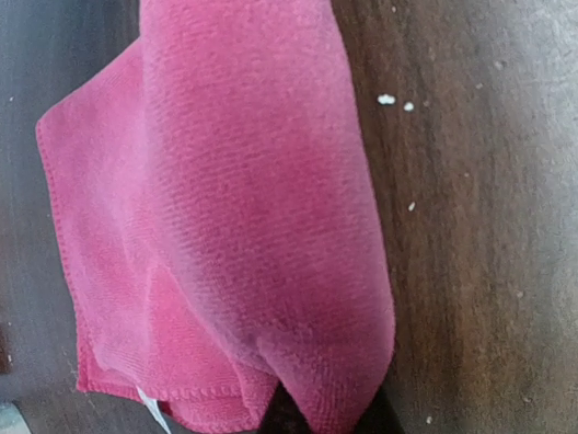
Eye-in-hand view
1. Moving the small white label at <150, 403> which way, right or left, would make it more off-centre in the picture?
Left
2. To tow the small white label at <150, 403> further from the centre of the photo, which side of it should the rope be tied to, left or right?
Left
